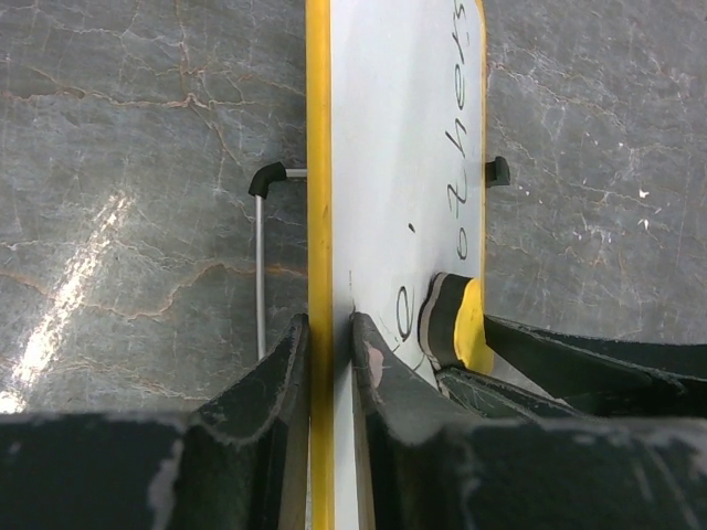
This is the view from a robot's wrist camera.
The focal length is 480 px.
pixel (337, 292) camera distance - 135 mm.
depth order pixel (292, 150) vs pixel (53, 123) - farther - Pixel (292, 150).
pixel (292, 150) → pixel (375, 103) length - 137 mm.
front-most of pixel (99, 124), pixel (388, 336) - Pixel (388, 336).
